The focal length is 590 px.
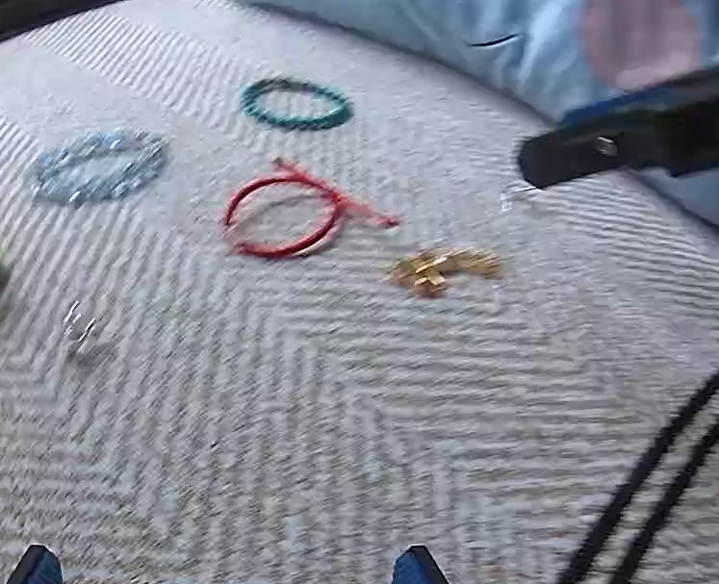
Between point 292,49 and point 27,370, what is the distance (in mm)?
305

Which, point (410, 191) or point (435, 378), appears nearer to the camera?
point (435, 378)

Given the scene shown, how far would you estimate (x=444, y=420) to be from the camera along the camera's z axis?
0.189m

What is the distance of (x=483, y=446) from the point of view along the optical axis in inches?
7.27

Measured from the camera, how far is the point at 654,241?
11.53 inches

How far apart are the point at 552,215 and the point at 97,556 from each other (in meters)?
0.251

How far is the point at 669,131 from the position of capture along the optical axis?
13.7cm

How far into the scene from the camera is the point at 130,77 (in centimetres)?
34.7

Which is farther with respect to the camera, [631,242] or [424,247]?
[631,242]

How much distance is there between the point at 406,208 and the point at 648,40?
18.6 cm

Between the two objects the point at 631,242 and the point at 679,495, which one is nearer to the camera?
the point at 679,495

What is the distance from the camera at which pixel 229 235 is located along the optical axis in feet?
0.787

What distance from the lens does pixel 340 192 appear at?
10.63 inches

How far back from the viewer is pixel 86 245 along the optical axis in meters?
0.226

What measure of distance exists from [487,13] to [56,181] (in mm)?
271

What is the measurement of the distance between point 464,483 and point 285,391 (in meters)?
0.064

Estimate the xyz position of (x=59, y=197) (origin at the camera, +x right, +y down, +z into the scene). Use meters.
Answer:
(-0.136, -0.049, 0.248)

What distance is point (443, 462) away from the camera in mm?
178

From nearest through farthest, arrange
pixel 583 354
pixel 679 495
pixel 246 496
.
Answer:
pixel 246 496, pixel 679 495, pixel 583 354

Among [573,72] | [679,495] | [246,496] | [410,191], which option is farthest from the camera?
[573,72]

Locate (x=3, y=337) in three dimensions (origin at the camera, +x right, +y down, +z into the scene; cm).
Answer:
(-12.8, 1.3, 18.7)

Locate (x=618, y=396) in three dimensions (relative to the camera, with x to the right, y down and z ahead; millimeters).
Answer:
(101, 35, 210)
